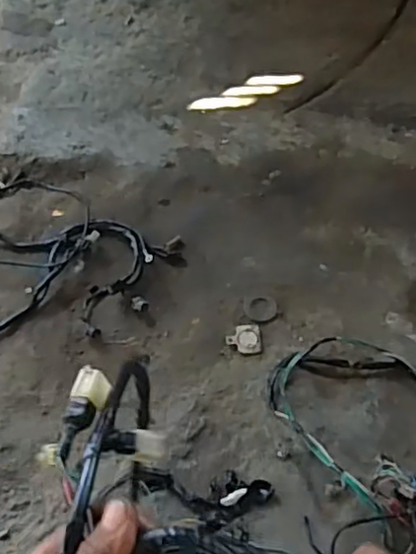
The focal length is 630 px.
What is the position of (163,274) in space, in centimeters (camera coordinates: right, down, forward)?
(-7.5, -0.4, 105.6)

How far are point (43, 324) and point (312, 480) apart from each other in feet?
1.575

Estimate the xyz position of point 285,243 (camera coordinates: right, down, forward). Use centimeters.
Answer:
(13.6, -5.7, 110.1)

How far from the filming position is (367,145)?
4.073 ft

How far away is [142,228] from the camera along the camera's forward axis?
1.104 m

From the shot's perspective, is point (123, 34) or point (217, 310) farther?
point (123, 34)

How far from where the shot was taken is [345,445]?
0.882 m

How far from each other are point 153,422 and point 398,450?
35.4cm

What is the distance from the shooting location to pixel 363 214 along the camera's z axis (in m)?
1.149

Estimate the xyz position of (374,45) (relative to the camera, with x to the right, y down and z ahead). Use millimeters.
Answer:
(373, -518, 1422)

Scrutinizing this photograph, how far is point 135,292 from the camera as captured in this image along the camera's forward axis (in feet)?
3.394

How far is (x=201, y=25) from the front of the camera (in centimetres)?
146.1

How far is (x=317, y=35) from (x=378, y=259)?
24.76 inches

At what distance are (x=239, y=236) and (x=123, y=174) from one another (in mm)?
258

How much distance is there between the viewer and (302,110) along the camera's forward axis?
4.242 ft

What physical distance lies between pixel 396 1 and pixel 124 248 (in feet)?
3.177

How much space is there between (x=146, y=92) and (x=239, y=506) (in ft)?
2.851

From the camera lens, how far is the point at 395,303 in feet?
3.397

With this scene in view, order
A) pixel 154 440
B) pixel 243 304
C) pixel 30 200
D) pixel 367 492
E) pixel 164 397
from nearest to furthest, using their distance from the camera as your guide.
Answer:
1. pixel 154 440
2. pixel 367 492
3. pixel 164 397
4. pixel 243 304
5. pixel 30 200

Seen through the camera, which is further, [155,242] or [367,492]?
[155,242]

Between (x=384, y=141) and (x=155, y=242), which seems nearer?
(x=155, y=242)

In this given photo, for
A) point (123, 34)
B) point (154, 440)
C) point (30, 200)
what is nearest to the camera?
point (154, 440)

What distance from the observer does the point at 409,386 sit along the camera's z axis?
3.066 ft
